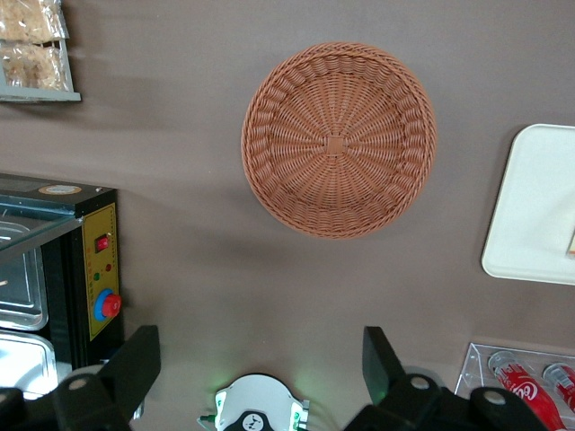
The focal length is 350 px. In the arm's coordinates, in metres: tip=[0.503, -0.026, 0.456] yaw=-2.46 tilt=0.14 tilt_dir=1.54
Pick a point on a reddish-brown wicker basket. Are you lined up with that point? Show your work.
Reddish-brown wicker basket: pixel (338, 136)
Where the gripper would land: (304, 181)
Offset right in the image ≈ 0.054 m
Offset up in the image ≈ 0.072 m
Image right, in the arm's axes = (cos(yaw), sin(yaw)) = (cos(-2.46), sin(-2.46)) = (-0.777, -0.630)
Image up, in the arm's axes = (-sin(yaw), cos(yaw)) = (0.630, -0.777)
Move = offset right × image right + offset up × image up = 0.054 × (-0.777, -0.630) + 0.072 × (0.630, -0.777) = (0.003, -0.090) m
New position = tip + move = (0.503, -0.026) + (0.003, -0.090) = (0.506, -0.116) m
Length of the move = √(0.003² + (-0.090)²) = 0.090 m
Lined up (within 0.02 m)? 0.090 ≥ 0.02, so no
